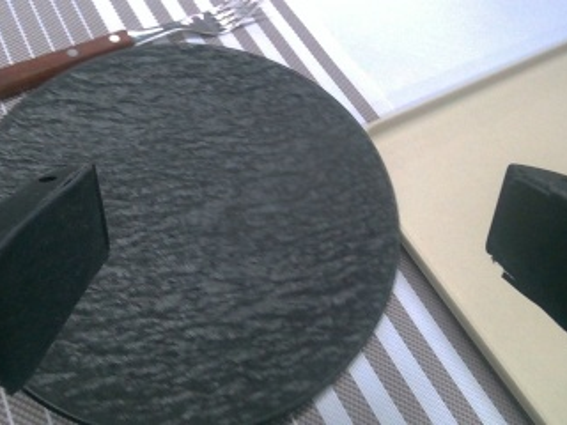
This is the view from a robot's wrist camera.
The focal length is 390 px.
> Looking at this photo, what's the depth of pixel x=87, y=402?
Depth: 14.4 cm.
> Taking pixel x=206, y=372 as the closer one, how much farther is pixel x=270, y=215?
Roughly 4.5 cm.
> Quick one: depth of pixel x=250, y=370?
16.3 cm, roughly.
